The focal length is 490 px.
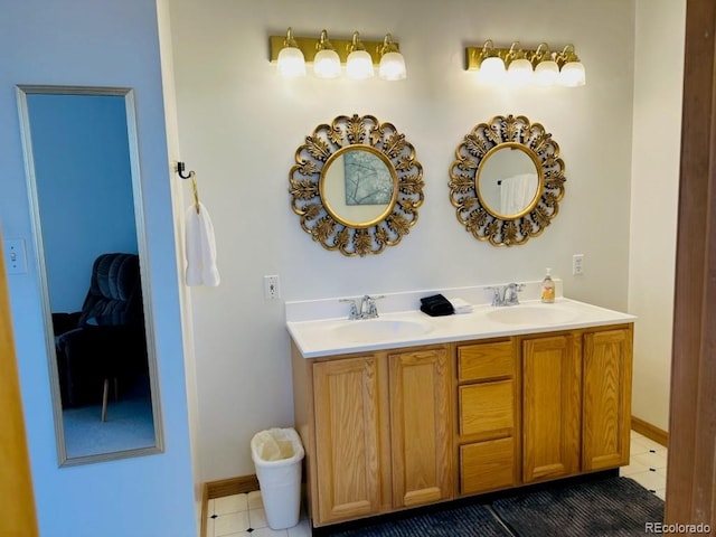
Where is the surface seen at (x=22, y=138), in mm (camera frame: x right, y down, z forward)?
(-1136, -442, 1650)

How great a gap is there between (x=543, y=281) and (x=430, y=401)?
1145mm

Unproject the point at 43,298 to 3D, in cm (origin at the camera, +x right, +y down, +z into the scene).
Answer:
(-111, 10, 171)

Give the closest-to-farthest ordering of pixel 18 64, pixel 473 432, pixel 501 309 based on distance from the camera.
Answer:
1. pixel 18 64
2. pixel 473 432
3. pixel 501 309

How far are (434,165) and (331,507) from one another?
5.90ft

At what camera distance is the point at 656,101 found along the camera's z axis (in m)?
2.80

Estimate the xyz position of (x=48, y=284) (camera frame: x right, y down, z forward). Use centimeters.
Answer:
(-109, 6, 172)

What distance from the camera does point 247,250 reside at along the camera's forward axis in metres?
2.49

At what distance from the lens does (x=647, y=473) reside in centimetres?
262

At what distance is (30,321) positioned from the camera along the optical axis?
1.71 m

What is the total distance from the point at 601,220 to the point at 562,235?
0.29 metres

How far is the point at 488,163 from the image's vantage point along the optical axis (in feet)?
9.10

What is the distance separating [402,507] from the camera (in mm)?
2248

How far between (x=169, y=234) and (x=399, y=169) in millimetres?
1305

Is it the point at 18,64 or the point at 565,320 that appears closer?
the point at 18,64

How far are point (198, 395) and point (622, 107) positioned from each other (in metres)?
2.95

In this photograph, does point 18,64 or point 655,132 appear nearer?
point 18,64

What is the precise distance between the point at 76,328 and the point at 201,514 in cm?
107

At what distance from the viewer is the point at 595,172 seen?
295 centimetres

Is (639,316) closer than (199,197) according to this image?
No

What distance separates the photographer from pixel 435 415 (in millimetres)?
2250

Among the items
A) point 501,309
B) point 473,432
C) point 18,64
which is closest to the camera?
point 18,64

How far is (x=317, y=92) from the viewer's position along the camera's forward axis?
2.49 metres
